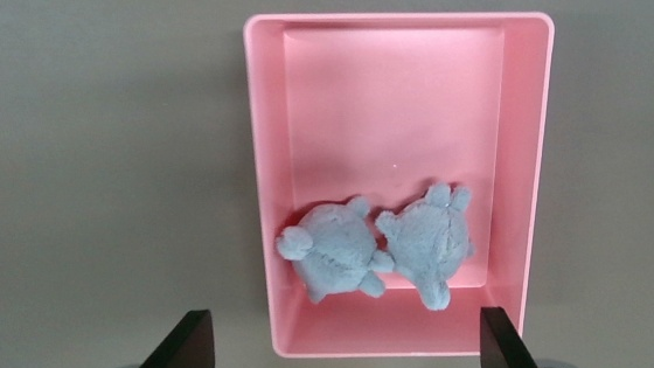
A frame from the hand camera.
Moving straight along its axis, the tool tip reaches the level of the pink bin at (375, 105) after 31.1 cm.
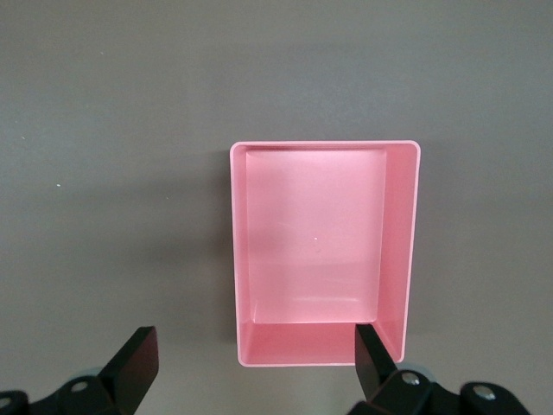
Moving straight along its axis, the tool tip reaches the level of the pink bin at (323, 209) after 37.4 cm.
